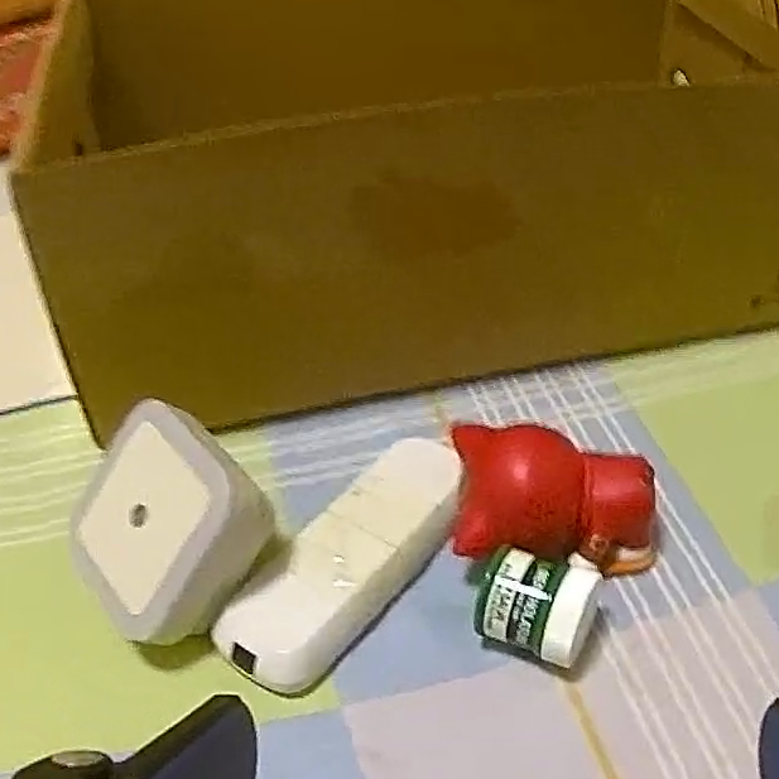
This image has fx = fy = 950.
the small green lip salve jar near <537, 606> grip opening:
0.036 meters.
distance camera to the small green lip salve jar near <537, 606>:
0.279 meters.
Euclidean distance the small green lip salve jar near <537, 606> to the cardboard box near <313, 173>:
0.154 meters.
